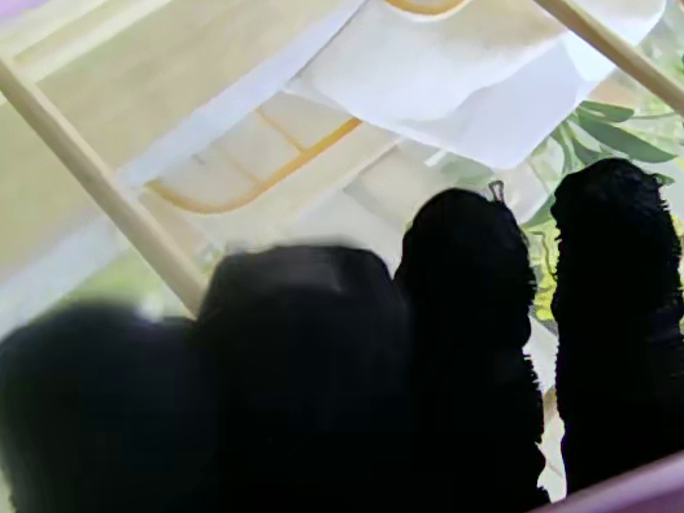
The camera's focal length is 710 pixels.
How far does point (x=117, y=92) lie from the point of view of this shot in cm? Roughly is fine. -> 54
Guess how far point (x=492, y=98) is from the lens. Report lengths in cm. Roughly is fine. -> 67
Tell me the distance between the camera and point (x=48, y=18). Report lengths in cm. Roughly is fine. -> 44
